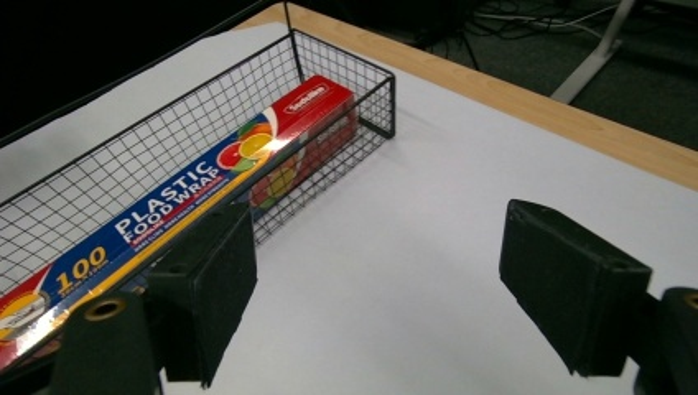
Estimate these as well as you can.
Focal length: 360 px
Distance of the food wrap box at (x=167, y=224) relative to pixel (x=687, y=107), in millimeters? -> 1754
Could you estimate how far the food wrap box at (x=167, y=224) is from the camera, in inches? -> 10.4
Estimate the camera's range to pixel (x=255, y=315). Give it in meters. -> 0.279
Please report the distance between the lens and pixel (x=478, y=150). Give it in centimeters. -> 35.8
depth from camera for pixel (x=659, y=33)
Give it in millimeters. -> 1578
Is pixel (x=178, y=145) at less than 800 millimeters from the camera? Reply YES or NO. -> YES
